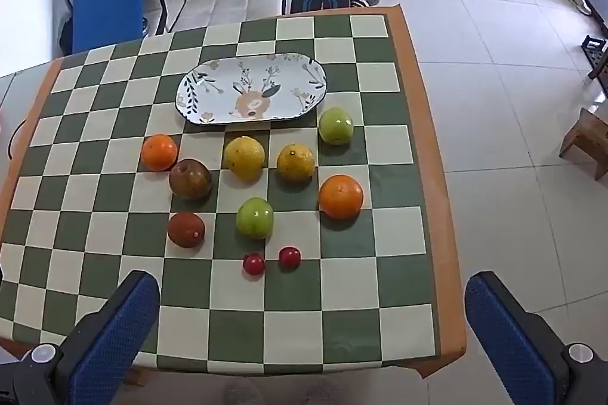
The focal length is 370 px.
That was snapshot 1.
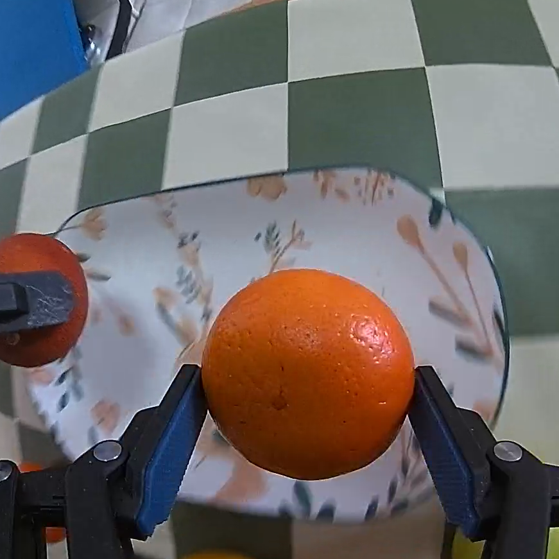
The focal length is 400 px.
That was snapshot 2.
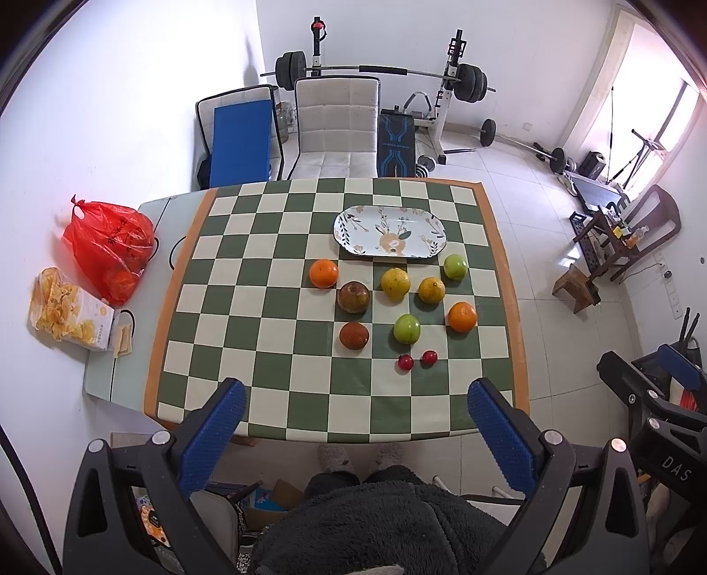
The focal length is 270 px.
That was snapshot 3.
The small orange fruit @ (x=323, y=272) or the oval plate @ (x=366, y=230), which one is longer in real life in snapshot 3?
oval plate
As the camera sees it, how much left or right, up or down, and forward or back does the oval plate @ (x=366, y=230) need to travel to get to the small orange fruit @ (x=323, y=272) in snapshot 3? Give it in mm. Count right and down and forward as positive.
[-95, +113, -93]
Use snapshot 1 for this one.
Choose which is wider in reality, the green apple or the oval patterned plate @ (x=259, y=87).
oval patterned plate
